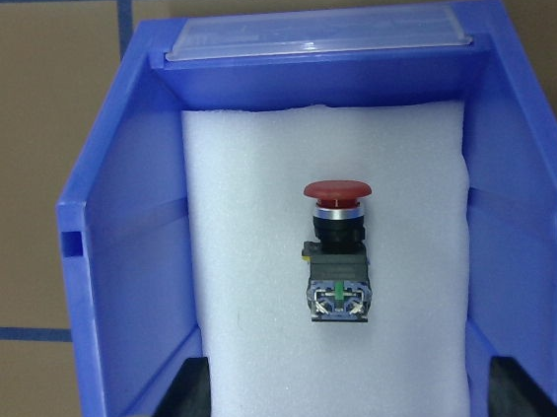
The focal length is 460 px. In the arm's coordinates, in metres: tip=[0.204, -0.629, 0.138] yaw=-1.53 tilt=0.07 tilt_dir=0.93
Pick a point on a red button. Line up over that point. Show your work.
Red button: pixel (333, 194)
Spot straight below the gripper: (350, 292)
Error right in the image: about -0.008 m
Error up in the image: about 0.055 m
Image right, in the arm's axes = (cos(yaw), sin(yaw)) = (cos(-1.53), sin(-1.53)) = (0.041, -0.999)
Image up, in the arm's axes = (-sin(yaw), cos(yaw)) = (0.999, 0.041)
Move = error right * image right + error up * image up = -0.008 * (0.041, -0.999) + 0.055 * (0.999, 0.041) = (0.055, 0.010) m
Target = tip + move = (0.204, -0.629) + (0.055, 0.010) = (0.259, -0.619) m
Length of the move = sqrt(0.055^2 + 0.010^2) = 0.056 m
Lined up to begin with (within 0.02 m)? 0.056 >= 0.02, so no
